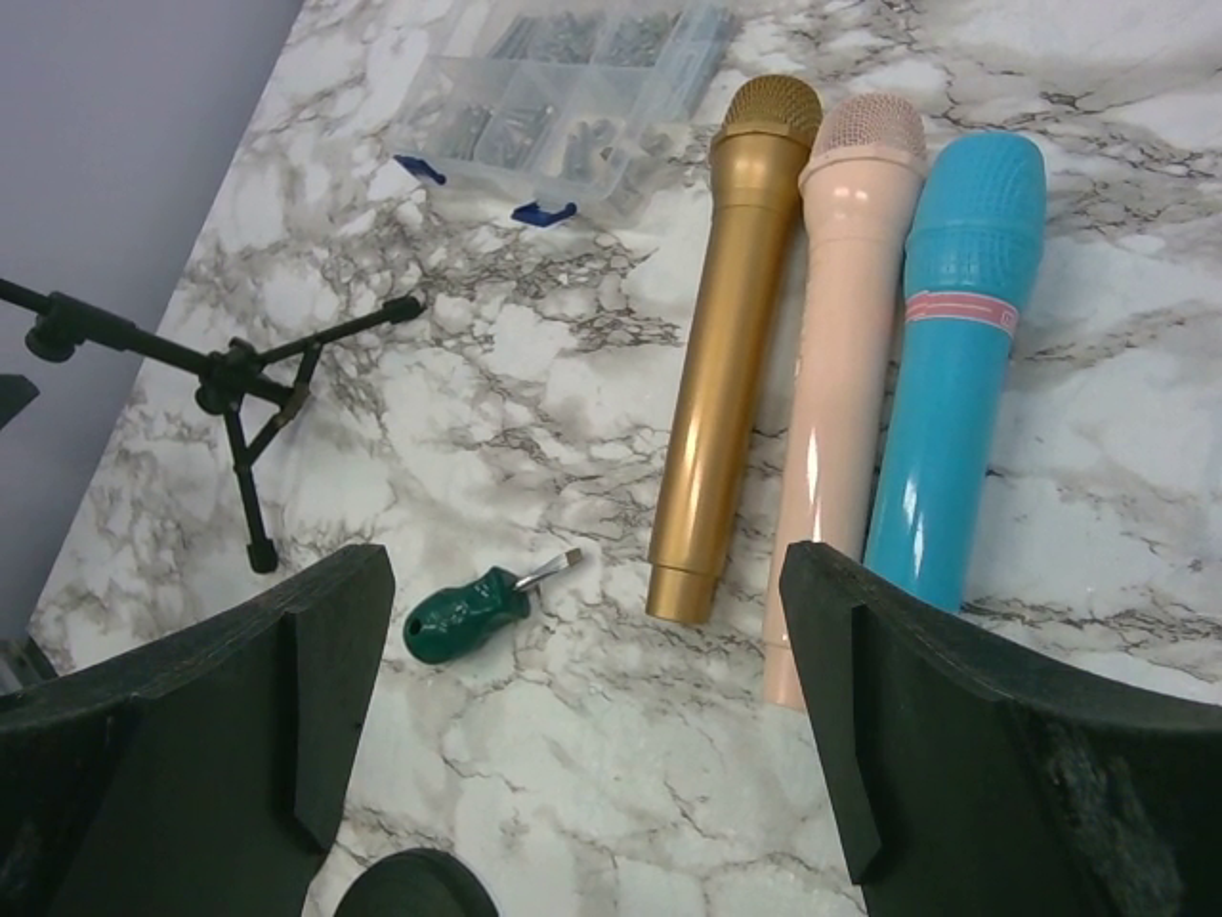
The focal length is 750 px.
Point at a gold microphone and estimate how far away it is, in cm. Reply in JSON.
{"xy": [760, 144], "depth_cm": 30.8}
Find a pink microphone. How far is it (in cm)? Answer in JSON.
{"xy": [863, 176], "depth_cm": 27.6}
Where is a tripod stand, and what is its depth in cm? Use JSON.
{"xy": [231, 373], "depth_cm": 45.0}
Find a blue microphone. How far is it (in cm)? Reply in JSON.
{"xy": [978, 224], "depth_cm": 24.9}
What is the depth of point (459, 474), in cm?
41.2
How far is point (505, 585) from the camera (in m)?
0.348
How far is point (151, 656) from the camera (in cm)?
9.0
